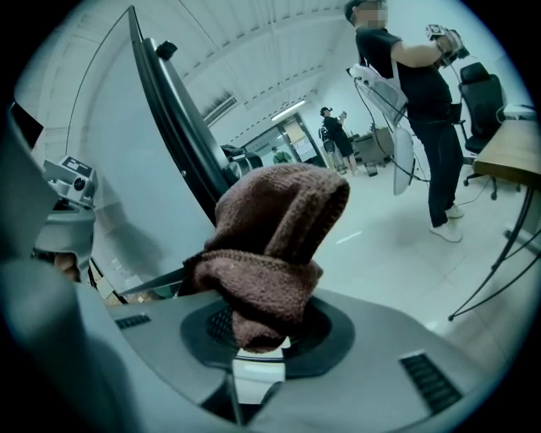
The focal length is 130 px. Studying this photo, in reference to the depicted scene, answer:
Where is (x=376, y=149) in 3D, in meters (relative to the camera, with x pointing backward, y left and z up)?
(-1.950, -2.188, 1.318)

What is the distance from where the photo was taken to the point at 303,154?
4502 millimetres

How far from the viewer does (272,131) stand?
14.585 feet

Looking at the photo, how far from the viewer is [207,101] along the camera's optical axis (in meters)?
1.93

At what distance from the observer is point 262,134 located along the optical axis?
4.57 meters

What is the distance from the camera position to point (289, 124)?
419.6 centimetres

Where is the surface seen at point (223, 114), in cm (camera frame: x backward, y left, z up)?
(-218.5, 92.7, 208.5)

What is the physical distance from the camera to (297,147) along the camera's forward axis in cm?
445.9

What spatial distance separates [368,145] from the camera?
83.64 inches

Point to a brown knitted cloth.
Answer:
(275, 245)

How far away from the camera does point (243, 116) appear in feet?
10.22
